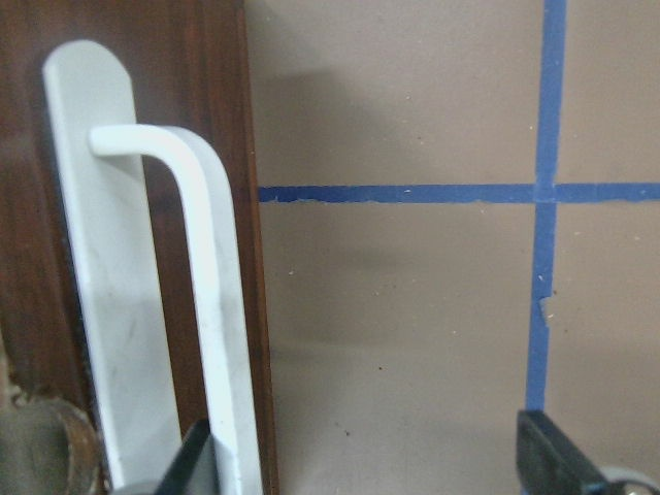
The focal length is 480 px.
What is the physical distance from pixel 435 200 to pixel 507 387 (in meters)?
0.113

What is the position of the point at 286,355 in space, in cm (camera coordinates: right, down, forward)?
(-3.2, 7.1, 30.6)

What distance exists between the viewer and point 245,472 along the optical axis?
5.22 inches

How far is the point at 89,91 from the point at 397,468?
0.884ft

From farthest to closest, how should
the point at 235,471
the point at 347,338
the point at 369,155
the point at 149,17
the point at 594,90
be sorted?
1. the point at 347,338
2. the point at 369,155
3. the point at 594,90
4. the point at 149,17
5. the point at 235,471

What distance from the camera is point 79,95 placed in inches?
5.27

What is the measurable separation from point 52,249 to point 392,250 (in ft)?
0.586

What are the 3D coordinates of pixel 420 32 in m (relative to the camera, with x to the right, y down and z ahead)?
(0.043, -0.108, 0.243)

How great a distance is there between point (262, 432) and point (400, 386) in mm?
90

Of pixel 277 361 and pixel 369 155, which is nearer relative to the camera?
pixel 369 155

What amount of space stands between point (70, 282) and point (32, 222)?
19mm

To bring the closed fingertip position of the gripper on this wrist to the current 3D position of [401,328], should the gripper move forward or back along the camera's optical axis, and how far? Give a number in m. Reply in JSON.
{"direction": "forward", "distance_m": 0.119}

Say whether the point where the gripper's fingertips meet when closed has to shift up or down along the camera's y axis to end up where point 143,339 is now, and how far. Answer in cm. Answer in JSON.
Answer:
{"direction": "up", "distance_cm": 2.9}

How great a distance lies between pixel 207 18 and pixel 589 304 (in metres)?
0.238

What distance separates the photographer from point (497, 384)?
0.882 feet

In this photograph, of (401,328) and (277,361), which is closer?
(401,328)

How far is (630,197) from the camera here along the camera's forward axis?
230mm

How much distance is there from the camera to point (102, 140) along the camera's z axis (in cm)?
13.2

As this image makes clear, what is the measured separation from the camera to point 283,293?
0.297 meters

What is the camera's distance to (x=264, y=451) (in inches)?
11.84

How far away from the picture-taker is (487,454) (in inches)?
10.99

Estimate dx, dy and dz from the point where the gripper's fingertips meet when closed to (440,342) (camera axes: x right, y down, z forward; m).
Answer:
(0.049, -0.004, 0.114)

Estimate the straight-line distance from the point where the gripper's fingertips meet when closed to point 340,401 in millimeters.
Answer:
147

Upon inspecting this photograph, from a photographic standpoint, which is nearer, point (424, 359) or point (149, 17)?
point (149, 17)

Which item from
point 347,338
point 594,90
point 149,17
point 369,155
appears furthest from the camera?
point 347,338

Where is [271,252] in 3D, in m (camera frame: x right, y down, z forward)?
(-0.040, 0.005, 0.294)

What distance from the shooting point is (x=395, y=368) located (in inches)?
11.24
